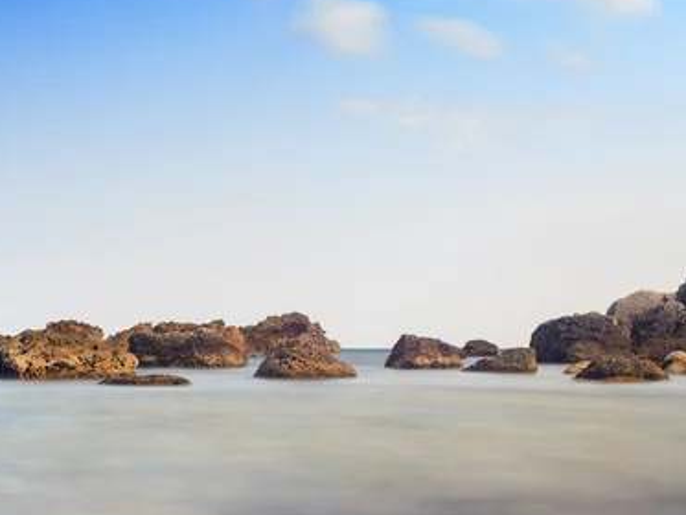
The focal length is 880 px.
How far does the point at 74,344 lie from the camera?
86.7 feet

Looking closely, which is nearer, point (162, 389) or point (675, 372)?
point (162, 389)

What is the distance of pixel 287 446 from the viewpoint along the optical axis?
9.74 metres

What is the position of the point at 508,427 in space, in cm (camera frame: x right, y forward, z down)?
(222, 1164, 228)

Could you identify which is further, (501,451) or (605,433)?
(605,433)

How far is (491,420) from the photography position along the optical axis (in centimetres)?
1290

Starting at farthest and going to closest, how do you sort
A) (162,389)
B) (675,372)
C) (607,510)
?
(675,372)
(162,389)
(607,510)

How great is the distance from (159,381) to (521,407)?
10.6 meters

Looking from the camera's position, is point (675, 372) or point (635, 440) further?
point (675, 372)

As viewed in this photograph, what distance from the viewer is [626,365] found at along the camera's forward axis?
24499 millimetres

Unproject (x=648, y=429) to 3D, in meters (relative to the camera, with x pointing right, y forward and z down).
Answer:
(3.97, 11.16, 2.24)

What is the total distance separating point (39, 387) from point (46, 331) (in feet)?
17.9

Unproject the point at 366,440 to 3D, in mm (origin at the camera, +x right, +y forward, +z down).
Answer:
(285, 10319, 2142)

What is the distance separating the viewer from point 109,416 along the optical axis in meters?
13.6

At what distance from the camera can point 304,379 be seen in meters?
26.3

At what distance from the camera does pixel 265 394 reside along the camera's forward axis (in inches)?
754

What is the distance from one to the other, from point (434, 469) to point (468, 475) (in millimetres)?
485

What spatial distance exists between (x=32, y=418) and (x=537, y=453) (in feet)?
26.6

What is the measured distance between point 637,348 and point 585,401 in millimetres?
22902

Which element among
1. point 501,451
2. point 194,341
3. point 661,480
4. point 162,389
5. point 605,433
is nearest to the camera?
point 661,480

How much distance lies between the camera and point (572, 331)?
43.4 metres

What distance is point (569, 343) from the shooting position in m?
43.2

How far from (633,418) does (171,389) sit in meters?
12.0
